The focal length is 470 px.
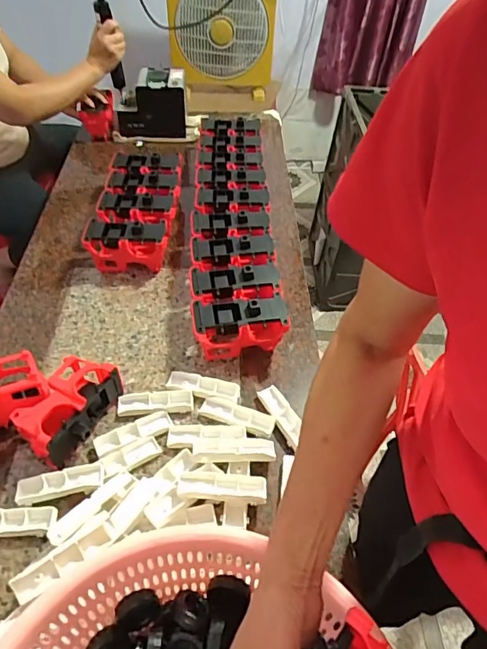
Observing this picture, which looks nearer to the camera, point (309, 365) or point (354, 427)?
point (354, 427)

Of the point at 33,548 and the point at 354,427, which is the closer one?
the point at 354,427

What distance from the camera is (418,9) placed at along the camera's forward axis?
2.101 m

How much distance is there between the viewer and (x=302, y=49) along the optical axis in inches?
81.70

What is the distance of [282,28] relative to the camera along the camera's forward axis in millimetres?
2209

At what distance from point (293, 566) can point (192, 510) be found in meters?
0.293

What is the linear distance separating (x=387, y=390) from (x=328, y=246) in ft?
4.567

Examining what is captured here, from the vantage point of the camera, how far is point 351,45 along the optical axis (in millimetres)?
2113

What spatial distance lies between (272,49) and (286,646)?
222.7cm

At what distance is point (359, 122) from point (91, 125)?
2.765ft

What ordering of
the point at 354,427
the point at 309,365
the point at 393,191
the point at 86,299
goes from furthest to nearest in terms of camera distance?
the point at 86,299 > the point at 309,365 > the point at 354,427 > the point at 393,191

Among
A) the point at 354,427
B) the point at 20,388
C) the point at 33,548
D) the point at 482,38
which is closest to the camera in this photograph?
the point at 482,38

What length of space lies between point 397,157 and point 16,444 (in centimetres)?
66.7

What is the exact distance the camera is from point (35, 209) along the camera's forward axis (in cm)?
132.3

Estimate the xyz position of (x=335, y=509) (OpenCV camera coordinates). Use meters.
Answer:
(0.073, 0.147, 0.376)

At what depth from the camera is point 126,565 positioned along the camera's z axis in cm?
47.9

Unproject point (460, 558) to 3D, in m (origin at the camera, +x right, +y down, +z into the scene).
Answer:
(0.165, 0.178, 0.362)

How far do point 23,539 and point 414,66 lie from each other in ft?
2.154

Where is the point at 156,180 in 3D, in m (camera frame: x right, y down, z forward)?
(-0.185, -0.308, 1.009)

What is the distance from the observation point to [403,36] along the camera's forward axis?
2143 millimetres

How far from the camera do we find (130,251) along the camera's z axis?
0.906 metres

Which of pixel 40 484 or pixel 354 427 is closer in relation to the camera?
pixel 354 427

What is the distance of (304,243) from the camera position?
2.010 metres
